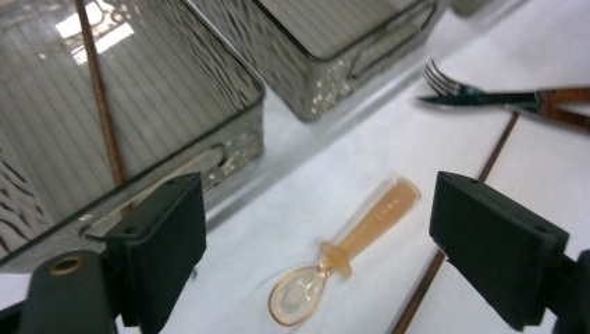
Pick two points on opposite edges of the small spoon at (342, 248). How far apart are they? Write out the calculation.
True size ≈ 13.0 cm
Opposite edges: (274, 318), (409, 182)
Size in the image = √((409 − 274)² + (318 − 182)²) = 192 px
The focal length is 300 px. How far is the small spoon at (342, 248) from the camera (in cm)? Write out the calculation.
Depth = focal length × true size / size in the image = 300 × 13.0 / 192 = 20.3 cm
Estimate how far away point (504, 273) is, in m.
0.072
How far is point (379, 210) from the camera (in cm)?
20.7
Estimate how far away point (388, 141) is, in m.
0.241
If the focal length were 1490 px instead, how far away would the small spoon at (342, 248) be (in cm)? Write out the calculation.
Depth = focal length × true size / size in the image = 1490 × 13.0 / 192 = 100.9 cm
